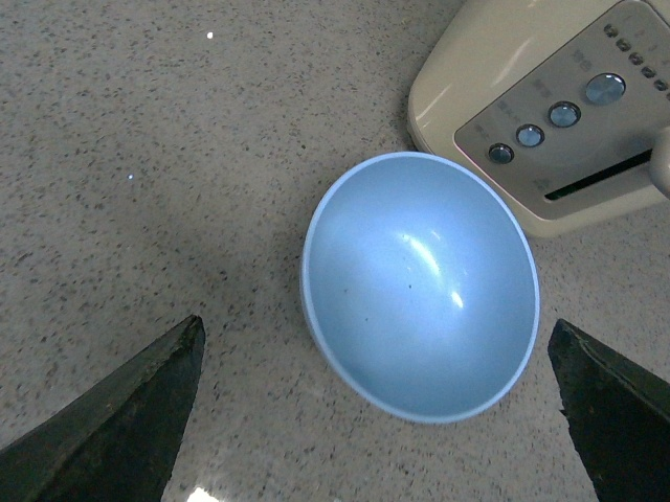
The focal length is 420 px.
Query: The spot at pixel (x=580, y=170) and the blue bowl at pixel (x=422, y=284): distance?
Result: 10.7 cm.
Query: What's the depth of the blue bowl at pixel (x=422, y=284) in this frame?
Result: 26.3 cm.
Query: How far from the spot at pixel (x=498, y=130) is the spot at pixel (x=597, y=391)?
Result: 17.6 cm.
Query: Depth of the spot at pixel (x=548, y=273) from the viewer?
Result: 31.5 cm.
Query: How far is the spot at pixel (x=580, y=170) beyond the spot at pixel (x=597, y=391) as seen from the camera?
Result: 13.3 cm.
